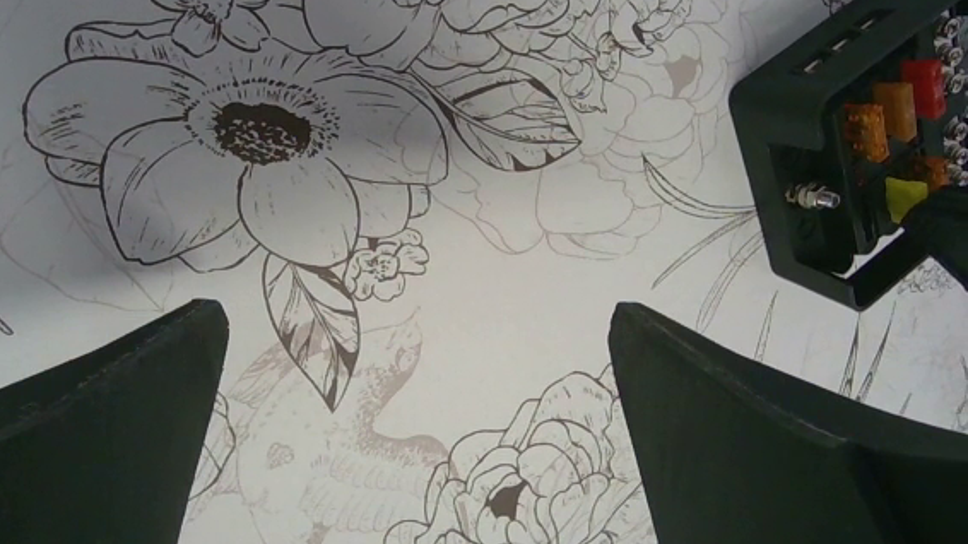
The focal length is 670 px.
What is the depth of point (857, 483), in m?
0.062
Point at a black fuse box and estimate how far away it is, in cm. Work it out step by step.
Pixel: (837, 149)
Edges: (849, 4), (849, 305)
Apparent span = 305 - 4 = 301 px
Real span: about 10.0 cm
Distance = focal length * real span / apparent span = 670 * 10.0 / 301 = 22.3 cm
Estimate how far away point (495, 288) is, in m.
0.204
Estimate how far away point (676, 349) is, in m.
0.109
